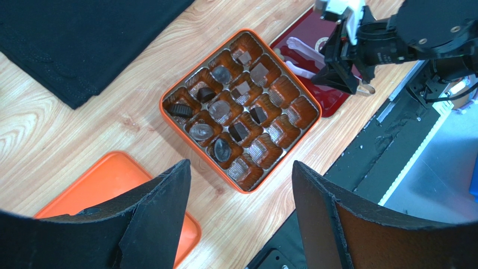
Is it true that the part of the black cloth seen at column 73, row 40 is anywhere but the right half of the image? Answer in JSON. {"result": "yes"}
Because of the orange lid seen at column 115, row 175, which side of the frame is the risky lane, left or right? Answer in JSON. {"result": "left"}
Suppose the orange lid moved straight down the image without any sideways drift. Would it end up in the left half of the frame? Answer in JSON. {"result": "yes"}
